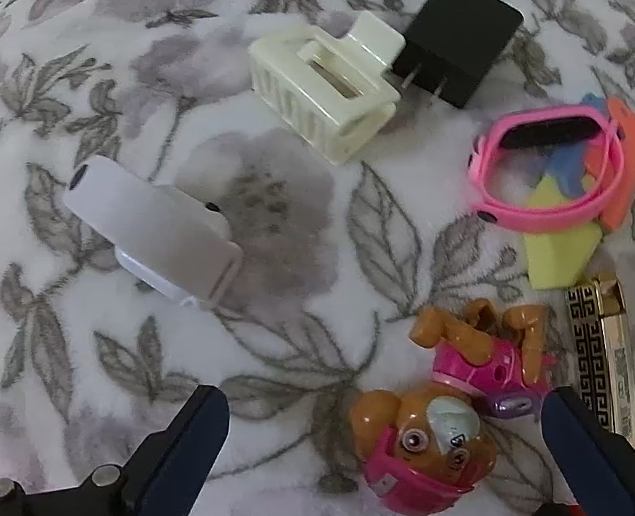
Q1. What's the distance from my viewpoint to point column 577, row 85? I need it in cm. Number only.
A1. 16.9

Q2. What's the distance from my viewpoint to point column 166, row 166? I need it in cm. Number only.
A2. 15.3

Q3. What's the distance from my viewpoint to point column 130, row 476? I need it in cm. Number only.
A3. 7.3

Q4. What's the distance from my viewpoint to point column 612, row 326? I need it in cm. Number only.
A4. 12.0

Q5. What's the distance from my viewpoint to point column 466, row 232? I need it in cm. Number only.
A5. 14.8

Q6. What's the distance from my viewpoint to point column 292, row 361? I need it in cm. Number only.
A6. 13.6

